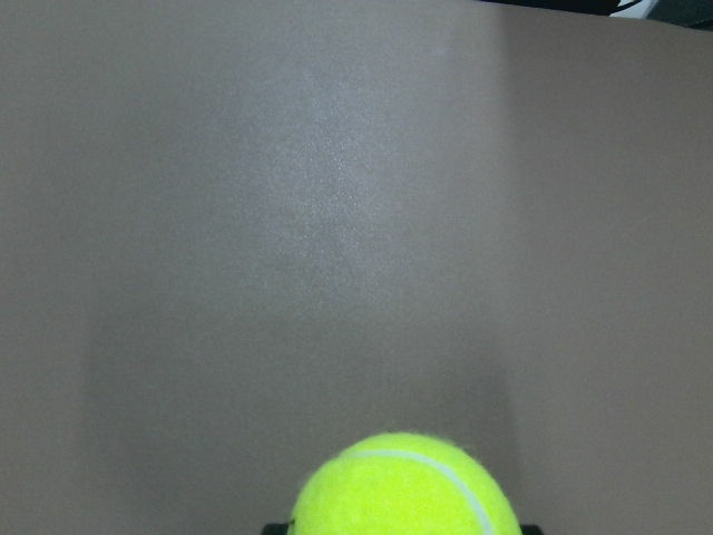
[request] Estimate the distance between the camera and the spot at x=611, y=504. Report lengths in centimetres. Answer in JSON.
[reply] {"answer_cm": 18.7}
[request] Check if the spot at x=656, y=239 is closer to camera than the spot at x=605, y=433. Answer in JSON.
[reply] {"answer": false}
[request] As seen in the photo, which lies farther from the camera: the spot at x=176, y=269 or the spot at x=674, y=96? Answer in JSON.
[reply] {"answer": "spot at x=674, y=96"}
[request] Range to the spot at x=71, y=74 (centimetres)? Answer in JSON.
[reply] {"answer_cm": 21.1}
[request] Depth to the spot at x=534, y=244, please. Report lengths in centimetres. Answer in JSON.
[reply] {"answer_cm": 21.6}
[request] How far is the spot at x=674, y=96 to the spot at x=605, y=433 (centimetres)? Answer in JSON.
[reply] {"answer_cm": 16.9}
